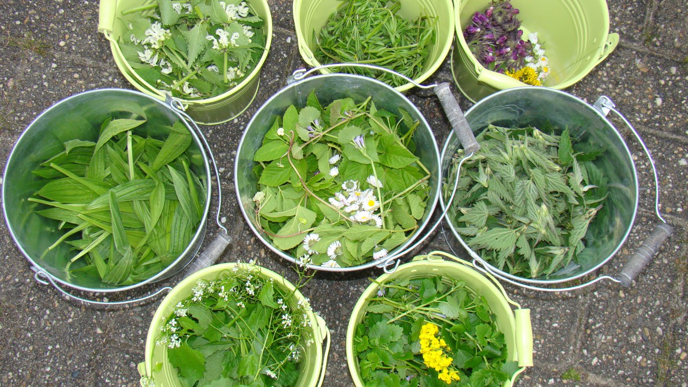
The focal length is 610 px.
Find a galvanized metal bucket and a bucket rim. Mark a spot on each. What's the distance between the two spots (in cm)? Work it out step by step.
Galvanized metal bucket: pixel (608, 165), depth ≈ 73.3 cm
Bucket rim: pixel (368, 263), depth ≈ 68.3 cm
Gap across the image ≈ 31.4 cm
Depth gap = 73.3 - 68.3 = 5.0 cm
Distance = √(gap across the image² + depth gap²) = √(31.4² + 5.0²) = 31.8 cm
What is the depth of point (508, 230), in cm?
70.9
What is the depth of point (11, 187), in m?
0.68
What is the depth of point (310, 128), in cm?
70.1
